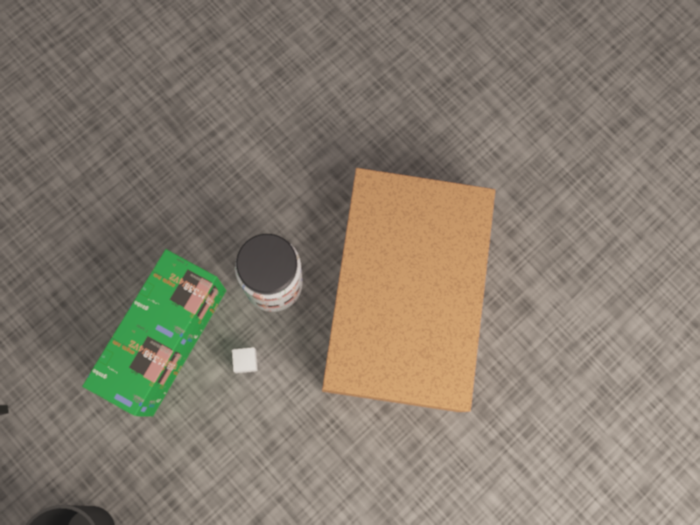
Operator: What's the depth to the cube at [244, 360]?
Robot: I'd say 849 millimetres.
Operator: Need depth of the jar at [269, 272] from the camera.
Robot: The depth is 774 millimetres.
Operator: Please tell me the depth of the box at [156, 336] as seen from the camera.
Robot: Depth: 786 millimetres.
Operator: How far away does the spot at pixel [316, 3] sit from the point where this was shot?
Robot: It's roughly 967 millimetres from the lens.
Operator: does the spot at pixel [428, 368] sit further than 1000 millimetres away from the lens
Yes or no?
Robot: no
